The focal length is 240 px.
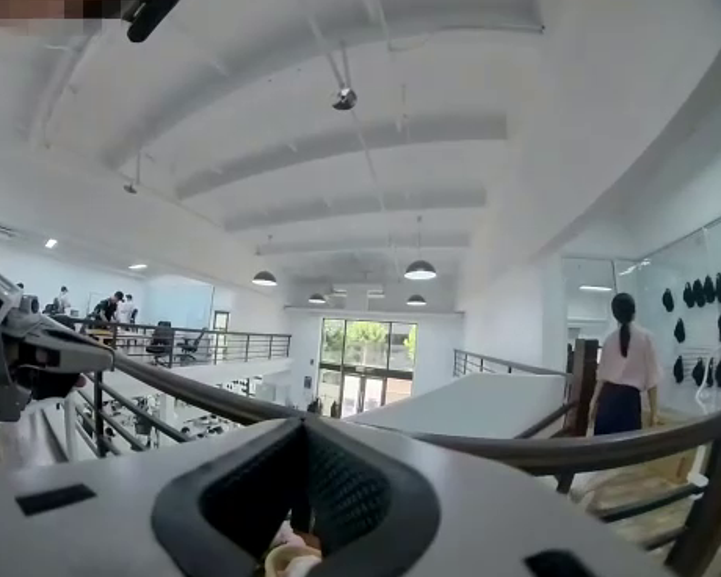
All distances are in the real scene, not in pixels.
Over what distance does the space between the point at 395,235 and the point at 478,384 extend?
4186 millimetres

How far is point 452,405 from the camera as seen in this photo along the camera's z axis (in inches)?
65.88

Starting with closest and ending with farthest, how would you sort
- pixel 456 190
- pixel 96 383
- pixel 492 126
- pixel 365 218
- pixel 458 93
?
pixel 96 383, pixel 458 93, pixel 492 126, pixel 456 190, pixel 365 218

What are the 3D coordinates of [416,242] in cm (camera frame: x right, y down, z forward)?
(127.4, -104.1, 541.8)

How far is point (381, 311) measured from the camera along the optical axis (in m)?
7.001

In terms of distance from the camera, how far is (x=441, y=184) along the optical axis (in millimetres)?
3792

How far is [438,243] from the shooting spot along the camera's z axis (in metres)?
5.286

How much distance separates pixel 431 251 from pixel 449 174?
2.518m

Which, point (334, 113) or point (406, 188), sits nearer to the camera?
point (334, 113)

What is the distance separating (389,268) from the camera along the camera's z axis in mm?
7075

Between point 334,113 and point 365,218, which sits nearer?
point 334,113

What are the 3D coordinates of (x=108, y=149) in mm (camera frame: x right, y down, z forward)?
(-3566, -2160, 1995)

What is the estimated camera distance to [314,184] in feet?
12.589

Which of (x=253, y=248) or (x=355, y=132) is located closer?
(x=355, y=132)

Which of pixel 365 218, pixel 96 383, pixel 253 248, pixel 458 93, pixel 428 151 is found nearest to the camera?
pixel 96 383

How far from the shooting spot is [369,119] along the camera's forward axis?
8.530 ft

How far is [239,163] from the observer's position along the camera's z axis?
10.446ft

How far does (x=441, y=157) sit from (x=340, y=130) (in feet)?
4.737

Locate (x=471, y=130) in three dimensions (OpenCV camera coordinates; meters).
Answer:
(1.429, -1.914, 2.611)

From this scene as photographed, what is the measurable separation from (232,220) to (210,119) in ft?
9.463

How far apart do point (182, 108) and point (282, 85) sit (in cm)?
122.7

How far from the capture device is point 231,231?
4.841 m

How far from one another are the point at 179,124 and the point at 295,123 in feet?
4.662
